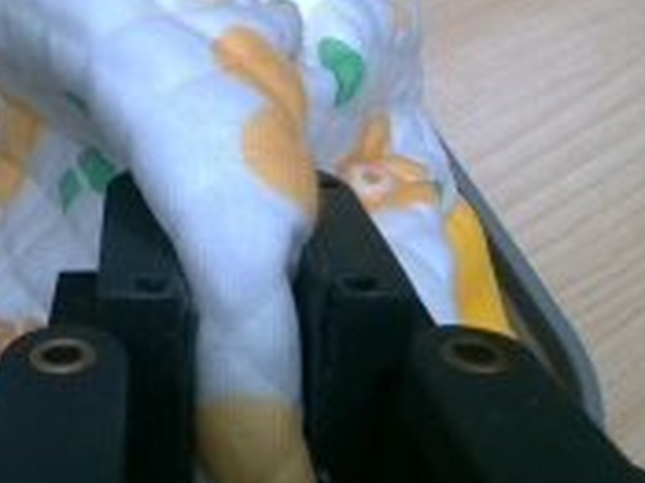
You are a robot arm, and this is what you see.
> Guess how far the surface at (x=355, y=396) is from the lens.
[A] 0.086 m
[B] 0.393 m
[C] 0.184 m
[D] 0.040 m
A
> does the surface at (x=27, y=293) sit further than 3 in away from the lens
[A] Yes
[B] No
A
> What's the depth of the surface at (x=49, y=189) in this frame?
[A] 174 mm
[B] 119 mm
B
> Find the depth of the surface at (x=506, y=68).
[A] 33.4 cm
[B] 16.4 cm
A
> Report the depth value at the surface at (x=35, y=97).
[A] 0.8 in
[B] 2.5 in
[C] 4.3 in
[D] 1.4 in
C
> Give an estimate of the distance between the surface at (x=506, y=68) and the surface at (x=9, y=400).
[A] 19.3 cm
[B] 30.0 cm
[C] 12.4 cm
B
